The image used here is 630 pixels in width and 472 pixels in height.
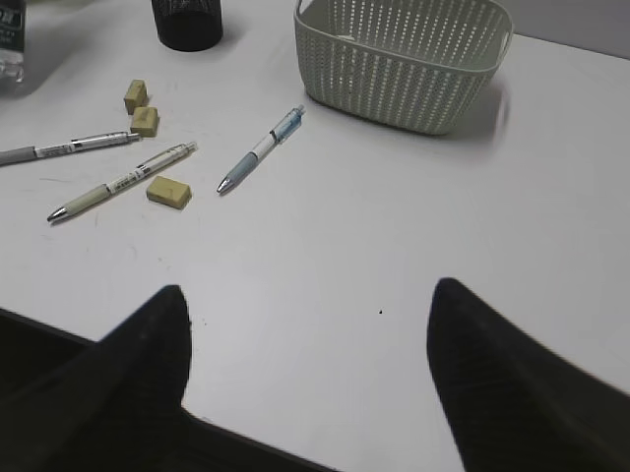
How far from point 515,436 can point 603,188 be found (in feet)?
1.57

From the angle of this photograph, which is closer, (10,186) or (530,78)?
(10,186)

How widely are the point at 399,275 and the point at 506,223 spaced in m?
0.12

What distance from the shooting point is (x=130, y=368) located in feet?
0.28

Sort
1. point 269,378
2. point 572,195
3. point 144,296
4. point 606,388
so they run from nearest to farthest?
point 606,388 < point 269,378 < point 144,296 < point 572,195

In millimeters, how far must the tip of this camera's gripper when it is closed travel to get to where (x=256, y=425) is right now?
233

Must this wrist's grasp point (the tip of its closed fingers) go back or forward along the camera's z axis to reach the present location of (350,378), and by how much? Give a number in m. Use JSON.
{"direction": "forward", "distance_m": 0.224}

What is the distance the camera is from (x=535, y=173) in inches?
19.19

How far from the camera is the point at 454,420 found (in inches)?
4.21

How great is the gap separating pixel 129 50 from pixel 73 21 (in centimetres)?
9.8

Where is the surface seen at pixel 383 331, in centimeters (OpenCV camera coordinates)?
(5.0, 8.7, 36.8)

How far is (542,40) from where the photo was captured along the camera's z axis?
648mm

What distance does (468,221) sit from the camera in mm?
441

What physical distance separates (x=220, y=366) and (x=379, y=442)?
0.12 meters

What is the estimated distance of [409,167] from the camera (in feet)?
1.57

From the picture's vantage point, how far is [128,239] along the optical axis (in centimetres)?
40.4

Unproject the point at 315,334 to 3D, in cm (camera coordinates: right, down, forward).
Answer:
(-0.1, 8.8, 36.3)

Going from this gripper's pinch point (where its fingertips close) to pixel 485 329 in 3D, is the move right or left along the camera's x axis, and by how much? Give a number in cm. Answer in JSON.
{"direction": "right", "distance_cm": 3.3}

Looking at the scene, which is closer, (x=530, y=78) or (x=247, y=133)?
(x=247, y=133)

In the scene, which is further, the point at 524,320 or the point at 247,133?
the point at 247,133

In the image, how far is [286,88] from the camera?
54.5 centimetres

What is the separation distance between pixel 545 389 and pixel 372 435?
27.5cm

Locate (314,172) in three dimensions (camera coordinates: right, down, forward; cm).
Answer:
(-0.2, -4.4, 46.7)

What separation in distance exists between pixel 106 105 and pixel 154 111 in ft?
0.20

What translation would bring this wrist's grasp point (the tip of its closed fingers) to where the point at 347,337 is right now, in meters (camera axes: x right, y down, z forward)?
(0.024, 0.065, 0.242)

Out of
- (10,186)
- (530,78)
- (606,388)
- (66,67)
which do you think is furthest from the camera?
(530,78)

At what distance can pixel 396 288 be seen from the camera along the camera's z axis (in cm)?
39.2
